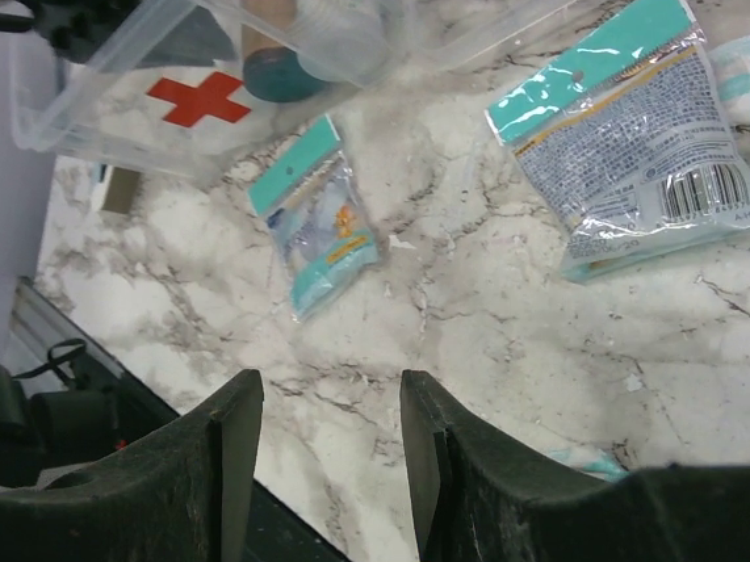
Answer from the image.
gripper tip distance to the teal-topped packet located at (306, 201) ... 17.5 centimetres
the red cross located at (192, 103) left-right relation to gripper ... left
approach-axis distance from the fingertips to the red cross located at (192, 103) ... 19.4 centimetres
